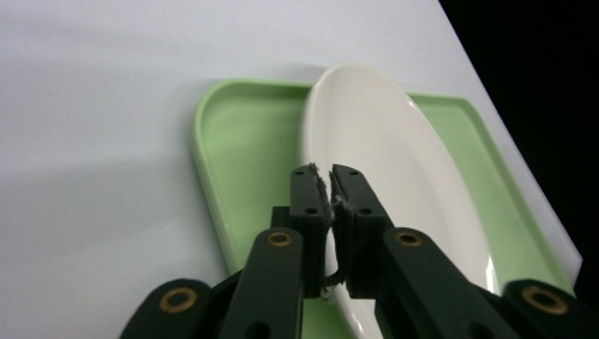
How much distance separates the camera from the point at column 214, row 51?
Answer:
about 16.6 centimeters
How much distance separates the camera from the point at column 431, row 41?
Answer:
about 45.4 centimeters
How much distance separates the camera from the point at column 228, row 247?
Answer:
about 12.0 centimeters
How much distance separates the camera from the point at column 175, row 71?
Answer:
about 14.6 centimeters
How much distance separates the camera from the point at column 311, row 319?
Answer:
about 14.2 centimeters
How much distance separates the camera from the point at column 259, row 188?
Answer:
about 15.1 centimeters
